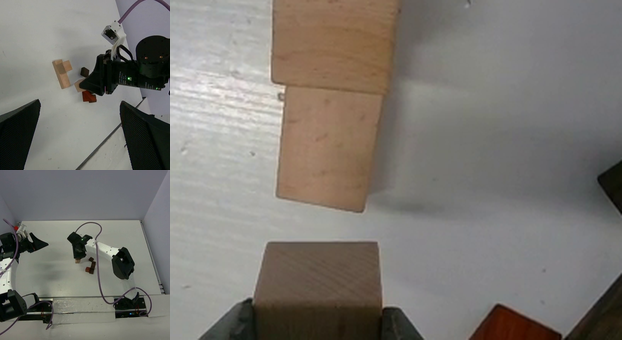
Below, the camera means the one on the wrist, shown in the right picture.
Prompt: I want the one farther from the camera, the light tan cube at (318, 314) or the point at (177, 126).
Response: the point at (177, 126)

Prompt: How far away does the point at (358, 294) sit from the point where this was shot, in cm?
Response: 13.7 cm

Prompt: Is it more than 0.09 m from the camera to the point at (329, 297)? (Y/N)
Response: Y

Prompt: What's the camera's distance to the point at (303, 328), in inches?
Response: 5.3 in

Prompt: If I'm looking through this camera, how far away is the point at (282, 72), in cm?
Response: 15.0 cm

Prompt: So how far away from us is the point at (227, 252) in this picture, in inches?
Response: 8.7 in

